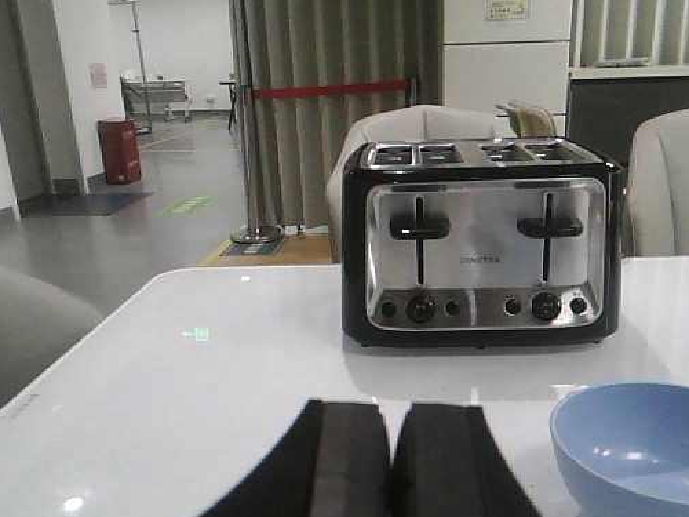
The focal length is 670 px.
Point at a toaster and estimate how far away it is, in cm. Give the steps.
Pixel: (481, 241)
Opposite edges: (342, 242), (618, 242)
Size in the image = 618 - 342 = 276 px
Actual size ≈ 25.1 cm
Depth = focal length · actual size / size in the image = 670 · 25.1 / 276 = 60.9 cm
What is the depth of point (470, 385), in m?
0.58
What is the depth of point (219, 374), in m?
0.62
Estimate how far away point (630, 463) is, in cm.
44.6
